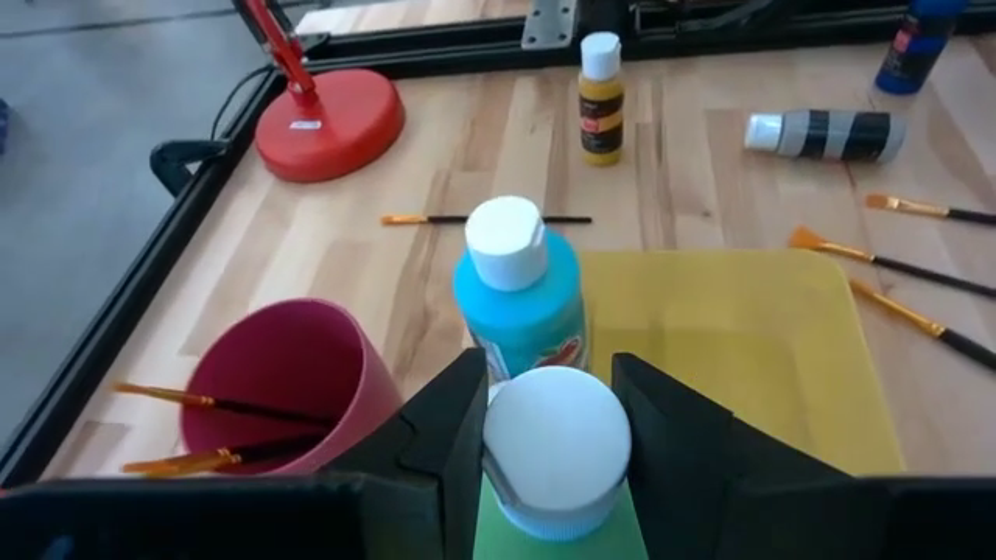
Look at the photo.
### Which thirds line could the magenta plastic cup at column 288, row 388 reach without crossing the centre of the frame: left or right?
Left.

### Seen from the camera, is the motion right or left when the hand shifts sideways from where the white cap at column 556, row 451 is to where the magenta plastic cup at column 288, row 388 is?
Left.

